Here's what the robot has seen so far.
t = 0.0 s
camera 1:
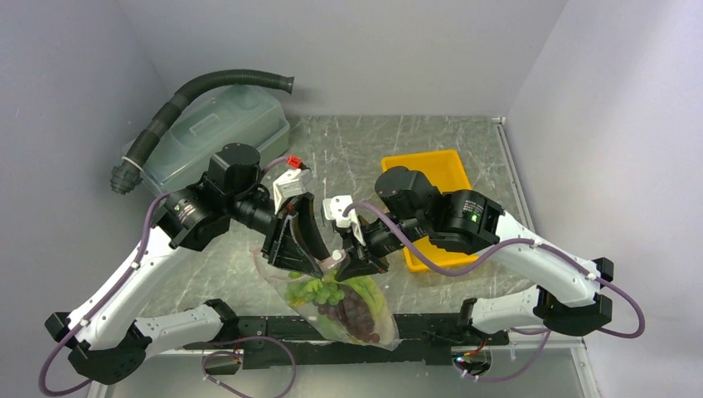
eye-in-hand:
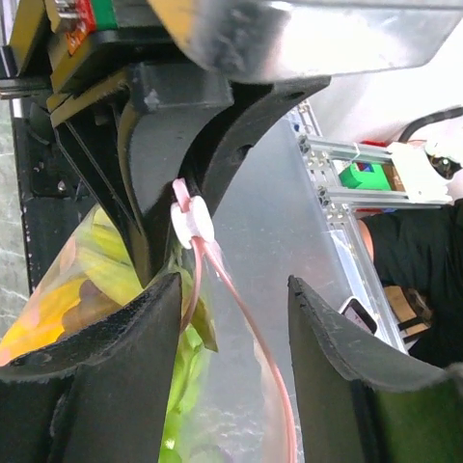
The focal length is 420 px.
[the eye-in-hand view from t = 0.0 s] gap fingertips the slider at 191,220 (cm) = 2.7
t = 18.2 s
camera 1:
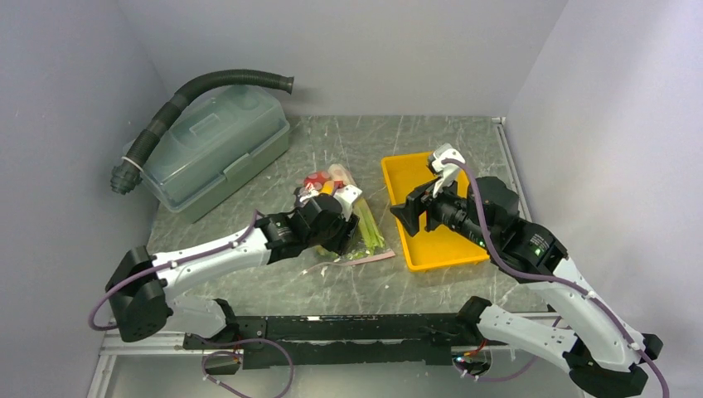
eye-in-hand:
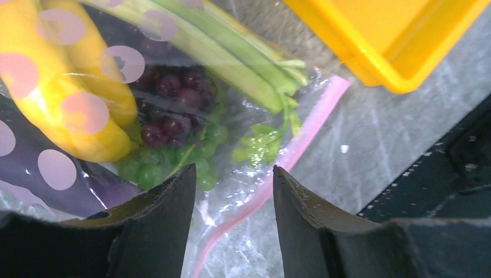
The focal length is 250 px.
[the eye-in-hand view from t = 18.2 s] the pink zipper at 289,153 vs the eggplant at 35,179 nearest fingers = pink zipper
